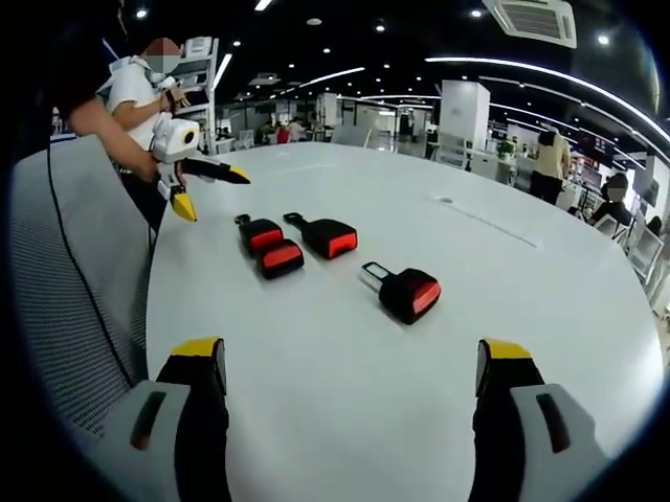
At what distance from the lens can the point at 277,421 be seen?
117 millimetres

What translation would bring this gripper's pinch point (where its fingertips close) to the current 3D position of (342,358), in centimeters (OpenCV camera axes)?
(-0.4, 2.9, 4.5)

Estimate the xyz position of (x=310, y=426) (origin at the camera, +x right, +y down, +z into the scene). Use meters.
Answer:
(-0.022, 0.123, 0.117)

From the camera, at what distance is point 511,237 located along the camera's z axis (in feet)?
1.278

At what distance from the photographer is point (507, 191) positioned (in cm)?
79.7

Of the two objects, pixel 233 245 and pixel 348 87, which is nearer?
pixel 233 245

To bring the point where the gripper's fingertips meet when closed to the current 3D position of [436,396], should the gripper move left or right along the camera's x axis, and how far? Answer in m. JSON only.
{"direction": "right", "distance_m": 0.069}

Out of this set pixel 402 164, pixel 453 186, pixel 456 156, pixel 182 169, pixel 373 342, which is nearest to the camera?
pixel 373 342

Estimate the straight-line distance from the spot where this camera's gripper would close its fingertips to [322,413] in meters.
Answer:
0.059

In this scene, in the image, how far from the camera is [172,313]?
0.190 metres

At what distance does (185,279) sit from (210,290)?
0.171 feet

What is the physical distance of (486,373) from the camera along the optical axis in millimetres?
67

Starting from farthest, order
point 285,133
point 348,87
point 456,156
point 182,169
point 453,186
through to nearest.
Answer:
point 348,87
point 285,133
point 456,156
point 453,186
point 182,169

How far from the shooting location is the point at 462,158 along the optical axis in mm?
2963

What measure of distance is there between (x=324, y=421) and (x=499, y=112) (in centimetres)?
736.9

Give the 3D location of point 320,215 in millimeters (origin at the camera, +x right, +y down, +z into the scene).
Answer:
(-41, -63, 417)

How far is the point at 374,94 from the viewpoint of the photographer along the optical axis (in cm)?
557.5

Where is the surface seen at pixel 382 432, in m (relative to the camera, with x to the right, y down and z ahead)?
(0.028, 0.127, 0.114)

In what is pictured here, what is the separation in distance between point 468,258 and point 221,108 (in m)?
7.450

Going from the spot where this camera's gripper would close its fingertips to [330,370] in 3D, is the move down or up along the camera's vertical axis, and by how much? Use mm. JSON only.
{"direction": "down", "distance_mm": 36}

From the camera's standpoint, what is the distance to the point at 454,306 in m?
0.223

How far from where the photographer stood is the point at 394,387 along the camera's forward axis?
146 mm

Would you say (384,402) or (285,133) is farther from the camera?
(285,133)

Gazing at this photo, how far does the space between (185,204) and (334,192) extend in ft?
1.178

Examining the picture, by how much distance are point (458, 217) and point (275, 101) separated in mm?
7295

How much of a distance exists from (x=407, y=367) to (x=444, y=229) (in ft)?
1.000

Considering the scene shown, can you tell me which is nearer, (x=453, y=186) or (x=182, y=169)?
(x=182, y=169)
